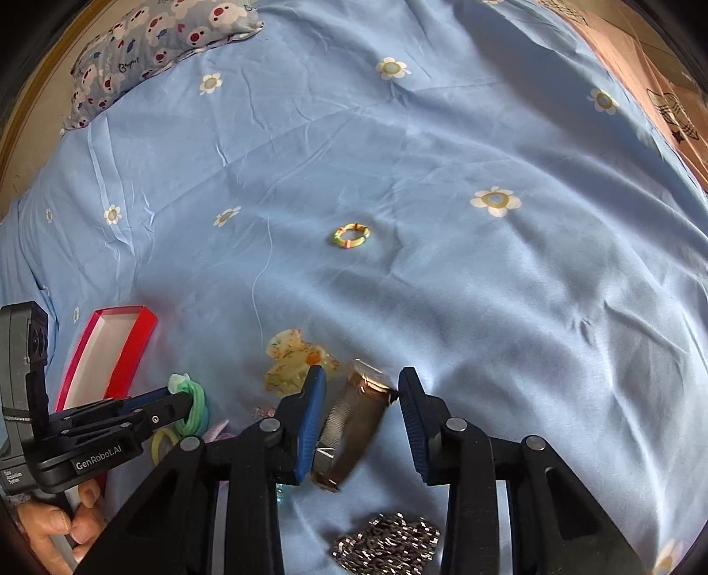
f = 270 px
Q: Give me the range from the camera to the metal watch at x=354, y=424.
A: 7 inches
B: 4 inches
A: B
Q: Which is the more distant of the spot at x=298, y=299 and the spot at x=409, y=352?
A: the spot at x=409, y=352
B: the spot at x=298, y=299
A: B
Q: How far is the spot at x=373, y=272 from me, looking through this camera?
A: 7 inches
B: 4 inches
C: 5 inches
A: A
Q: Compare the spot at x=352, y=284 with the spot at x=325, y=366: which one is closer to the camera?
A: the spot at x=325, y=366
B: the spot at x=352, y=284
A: A
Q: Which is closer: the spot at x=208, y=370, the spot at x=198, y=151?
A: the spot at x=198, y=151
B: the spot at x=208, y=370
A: B
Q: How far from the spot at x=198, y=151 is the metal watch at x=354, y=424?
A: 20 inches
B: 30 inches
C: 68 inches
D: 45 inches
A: A
